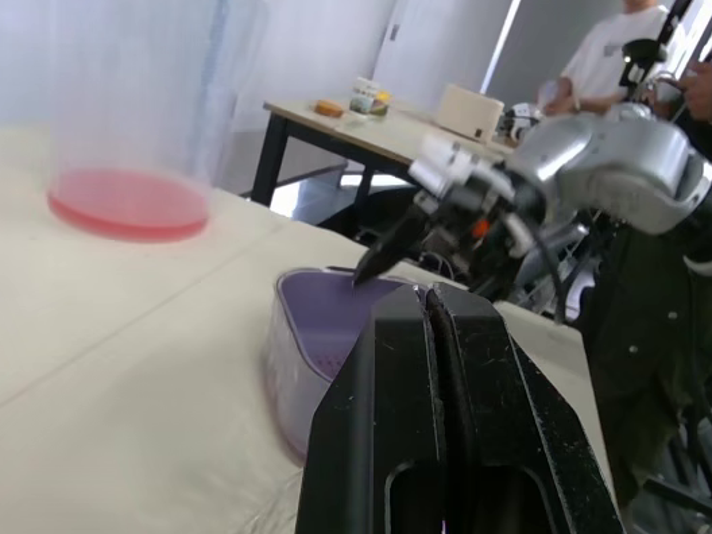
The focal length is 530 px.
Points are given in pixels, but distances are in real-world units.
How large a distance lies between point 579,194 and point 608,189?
0.021m

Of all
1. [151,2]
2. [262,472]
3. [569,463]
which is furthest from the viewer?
[151,2]

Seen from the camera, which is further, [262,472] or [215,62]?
[215,62]

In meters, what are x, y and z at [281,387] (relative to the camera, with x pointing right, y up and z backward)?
(-0.048, -0.079, -0.353)

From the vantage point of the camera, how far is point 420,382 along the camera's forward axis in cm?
6.6

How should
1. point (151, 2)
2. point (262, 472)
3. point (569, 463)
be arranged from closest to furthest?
point (569, 463) → point (262, 472) → point (151, 2)

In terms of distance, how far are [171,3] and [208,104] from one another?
0.331ft

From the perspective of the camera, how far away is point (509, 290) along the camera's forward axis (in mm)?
359

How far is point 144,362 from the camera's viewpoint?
0.384m

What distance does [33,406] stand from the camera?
321 millimetres

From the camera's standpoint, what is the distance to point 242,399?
37.4 cm

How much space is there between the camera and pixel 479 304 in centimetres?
8.0

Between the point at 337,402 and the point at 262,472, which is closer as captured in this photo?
the point at 337,402

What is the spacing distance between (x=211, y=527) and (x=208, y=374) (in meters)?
0.131

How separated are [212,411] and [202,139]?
1.012 ft

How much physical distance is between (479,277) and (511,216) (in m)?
0.046

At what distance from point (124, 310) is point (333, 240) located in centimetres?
31.8

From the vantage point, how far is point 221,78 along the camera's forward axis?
0.537 metres

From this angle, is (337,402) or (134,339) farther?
(134,339)

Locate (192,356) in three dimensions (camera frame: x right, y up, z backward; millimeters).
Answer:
(-122, -67, -404)

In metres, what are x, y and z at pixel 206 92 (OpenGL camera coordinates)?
(-0.146, 0.172, -0.530)

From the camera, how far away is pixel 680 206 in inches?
13.80

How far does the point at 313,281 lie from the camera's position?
1.341 feet
